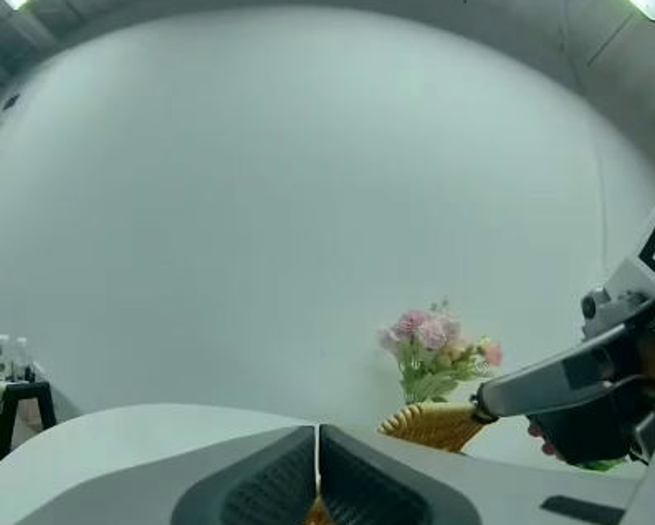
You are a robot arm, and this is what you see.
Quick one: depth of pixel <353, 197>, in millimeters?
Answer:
about 652 mm
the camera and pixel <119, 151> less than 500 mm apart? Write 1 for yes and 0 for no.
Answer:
0
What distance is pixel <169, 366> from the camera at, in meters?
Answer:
about 0.558 m
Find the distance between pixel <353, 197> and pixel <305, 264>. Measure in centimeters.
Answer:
about 21.4 cm
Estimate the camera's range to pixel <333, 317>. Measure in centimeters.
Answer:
about 58.2 cm
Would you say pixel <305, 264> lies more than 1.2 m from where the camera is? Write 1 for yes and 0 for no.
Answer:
0
